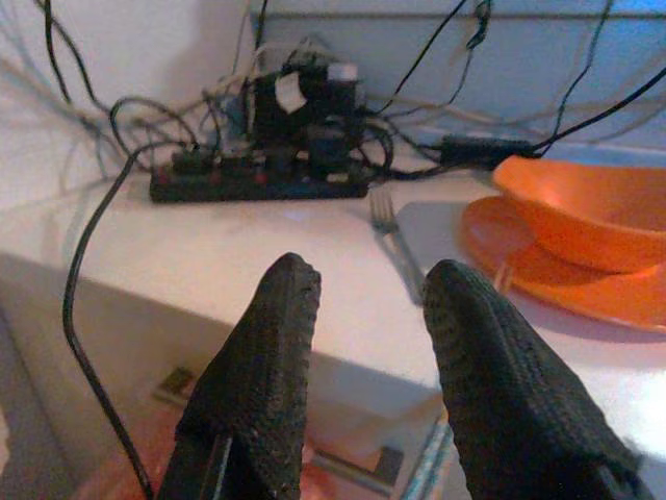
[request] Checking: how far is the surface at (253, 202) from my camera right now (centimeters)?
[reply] 48.8
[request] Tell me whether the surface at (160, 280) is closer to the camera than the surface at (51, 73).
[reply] yes
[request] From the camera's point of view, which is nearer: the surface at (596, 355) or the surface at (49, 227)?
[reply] surface at (596, 355)
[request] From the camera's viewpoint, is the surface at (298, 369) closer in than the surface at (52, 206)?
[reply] yes
